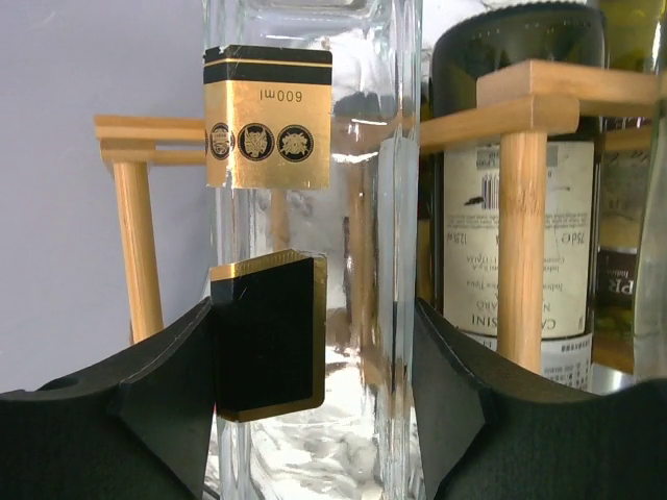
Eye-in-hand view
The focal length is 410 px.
> From the spot at pixel [134, 151], how far is the spot at pixel [79, 235] (cm)?
18
> How far is the spot at pixel [194, 378] from me, looking through this camera (cm)?
11
> please estimate depth for the spot at pixel [134, 151]
Answer in cm.
16
